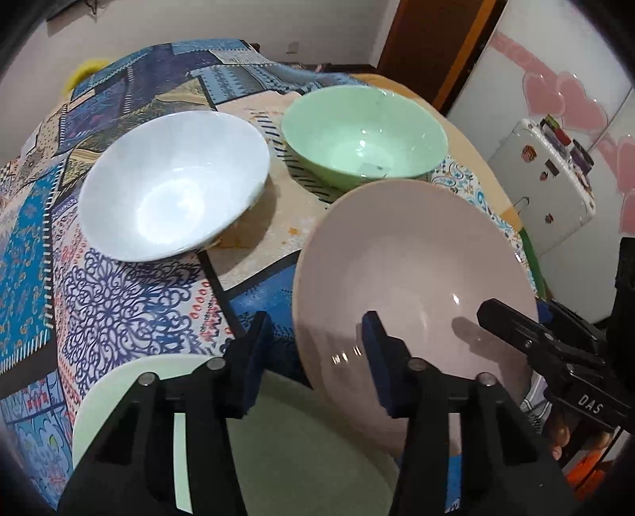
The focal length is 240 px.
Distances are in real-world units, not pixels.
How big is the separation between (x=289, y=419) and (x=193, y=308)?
81 millimetres

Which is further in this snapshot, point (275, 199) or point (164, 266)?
point (275, 199)

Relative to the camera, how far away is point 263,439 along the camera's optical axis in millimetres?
93

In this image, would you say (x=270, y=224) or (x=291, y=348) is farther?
(x=270, y=224)

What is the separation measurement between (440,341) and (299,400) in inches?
4.02

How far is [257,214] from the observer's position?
172 mm

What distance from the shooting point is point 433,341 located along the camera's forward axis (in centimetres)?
14.2

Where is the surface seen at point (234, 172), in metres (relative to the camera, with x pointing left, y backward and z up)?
(0.062, -0.166, 0.063)

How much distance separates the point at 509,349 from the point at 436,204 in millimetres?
112

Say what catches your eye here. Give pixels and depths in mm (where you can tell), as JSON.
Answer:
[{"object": "patterned cloth", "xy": [119, 301], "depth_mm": 118}, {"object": "pale green plate", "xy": [104, 411]}, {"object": "white bowl", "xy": [174, 184], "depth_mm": 174}, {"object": "pink bowl", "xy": [412, 286], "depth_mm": 154}, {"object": "green bowl", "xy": [363, 137], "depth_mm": 227}]

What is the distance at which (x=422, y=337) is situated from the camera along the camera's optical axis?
0.469 feet

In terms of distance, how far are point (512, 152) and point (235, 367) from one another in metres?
0.832

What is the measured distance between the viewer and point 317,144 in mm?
211

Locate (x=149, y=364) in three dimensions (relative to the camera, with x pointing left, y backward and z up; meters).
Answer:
(0.083, -0.090, -0.053)

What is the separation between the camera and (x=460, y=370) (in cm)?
12.7

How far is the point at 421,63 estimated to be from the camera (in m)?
1.289

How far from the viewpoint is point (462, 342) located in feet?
0.448

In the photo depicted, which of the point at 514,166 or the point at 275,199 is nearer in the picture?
the point at 275,199
